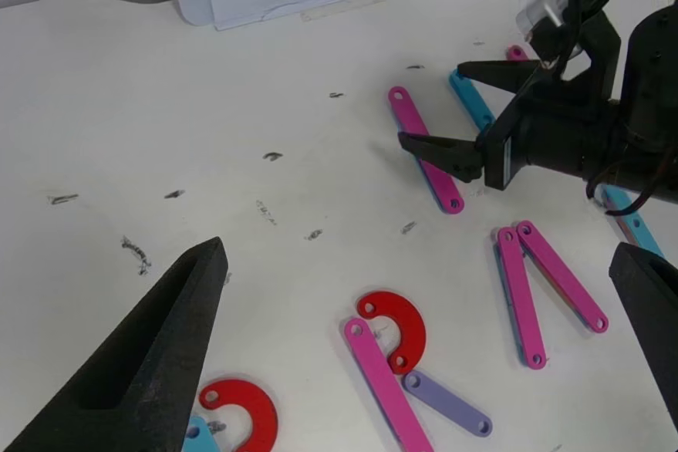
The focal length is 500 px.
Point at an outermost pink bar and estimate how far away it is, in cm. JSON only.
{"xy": [548, 259], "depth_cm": 46.5}
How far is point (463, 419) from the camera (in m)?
0.41
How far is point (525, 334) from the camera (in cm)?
44.0
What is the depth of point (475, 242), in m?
0.46
